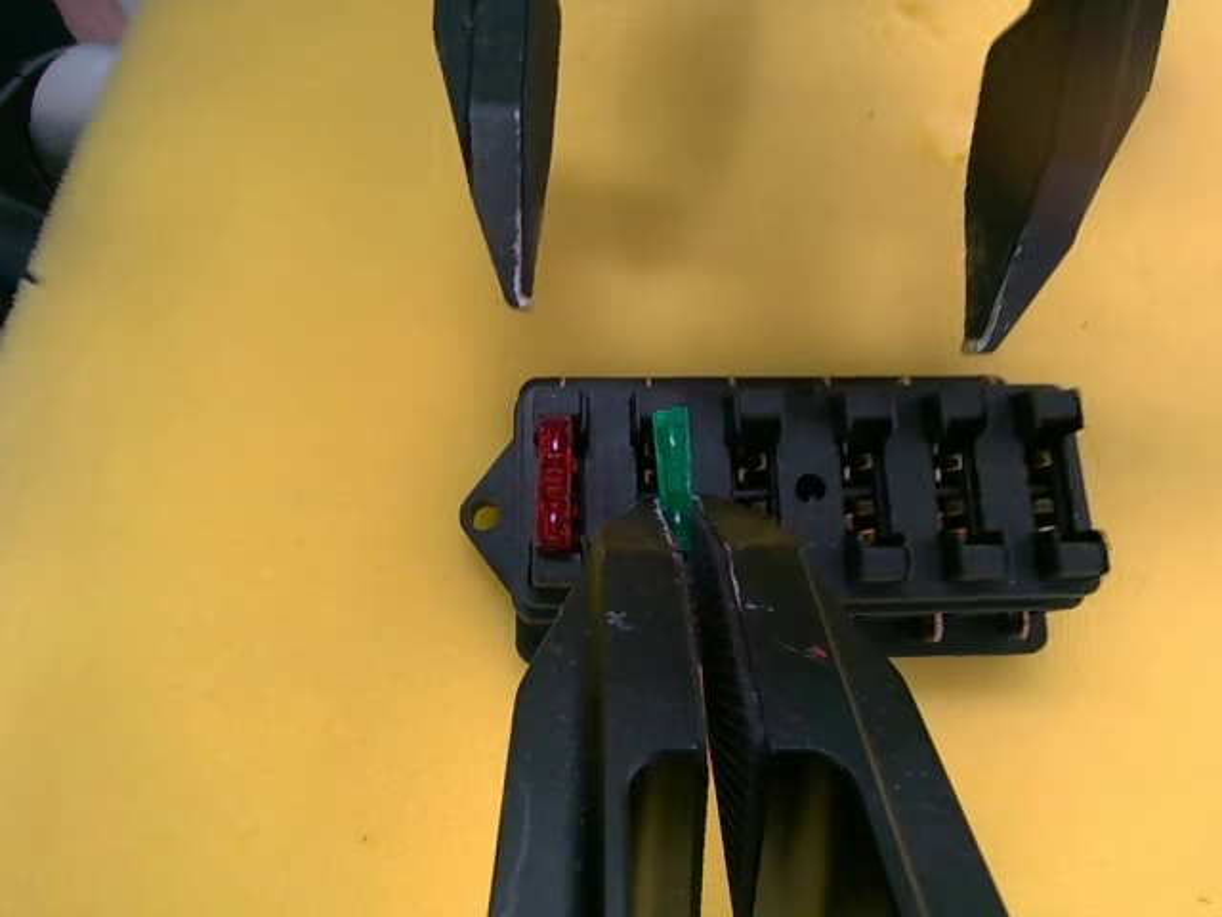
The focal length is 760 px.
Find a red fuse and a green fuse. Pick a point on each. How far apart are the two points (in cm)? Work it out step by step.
Red fuse: at (554, 434), depth ≈ 11.8 cm
Green fuse: at (673, 438), depth ≈ 11.3 cm
Offset across the image ≈ 1.8 cm
Depth offset = 11.8 - 11.3 = 0.5 cm
Straight-line distance = √(offset across the image² + depth offset²) = √(1.8² + 0.5²) = 1.9 cm
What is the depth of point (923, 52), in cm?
16.8
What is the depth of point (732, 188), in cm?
15.8
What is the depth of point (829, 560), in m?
0.12
